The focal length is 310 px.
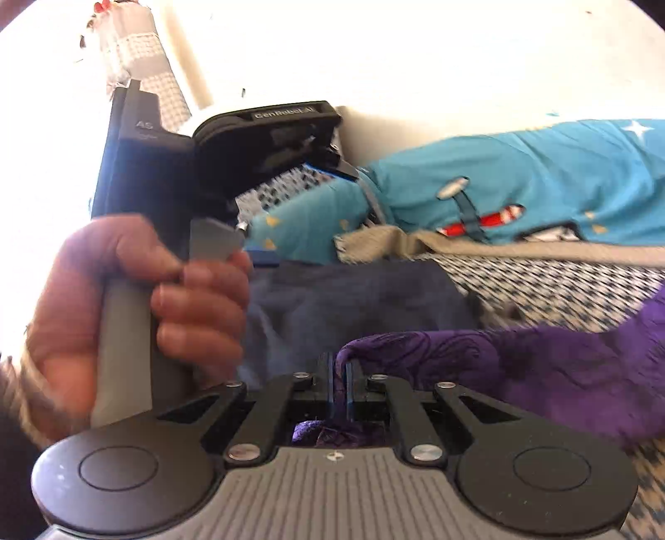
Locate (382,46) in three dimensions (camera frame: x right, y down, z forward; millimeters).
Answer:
(97, -492, 482)

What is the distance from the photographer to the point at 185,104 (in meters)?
1.022

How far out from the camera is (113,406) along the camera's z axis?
86 mm

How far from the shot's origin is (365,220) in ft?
1.869

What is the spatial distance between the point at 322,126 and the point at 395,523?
0.184 m

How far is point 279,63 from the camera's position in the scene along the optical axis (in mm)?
688

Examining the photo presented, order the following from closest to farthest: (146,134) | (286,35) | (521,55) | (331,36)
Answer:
(146,134) → (521,55) → (331,36) → (286,35)

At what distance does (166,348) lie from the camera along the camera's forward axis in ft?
0.357

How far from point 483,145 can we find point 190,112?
1185mm

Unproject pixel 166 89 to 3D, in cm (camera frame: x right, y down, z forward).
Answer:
(-68.9, -82.4, 94.0)

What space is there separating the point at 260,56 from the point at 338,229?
0.660 meters

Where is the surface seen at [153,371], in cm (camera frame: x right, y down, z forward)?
(-7.0, 3.2, 10.3)

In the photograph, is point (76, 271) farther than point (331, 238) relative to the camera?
No

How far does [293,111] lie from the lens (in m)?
0.153

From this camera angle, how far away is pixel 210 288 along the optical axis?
0.136 m

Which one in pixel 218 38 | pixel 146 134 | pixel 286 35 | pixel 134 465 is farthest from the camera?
pixel 218 38

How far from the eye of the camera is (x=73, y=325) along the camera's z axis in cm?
9.4

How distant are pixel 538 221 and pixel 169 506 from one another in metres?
0.477

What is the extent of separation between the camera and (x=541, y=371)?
18.3cm

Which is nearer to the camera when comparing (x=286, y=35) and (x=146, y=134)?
(x=146, y=134)

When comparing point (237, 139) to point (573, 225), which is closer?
point (237, 139)

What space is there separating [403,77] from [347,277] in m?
0.459

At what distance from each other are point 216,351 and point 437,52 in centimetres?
59.2
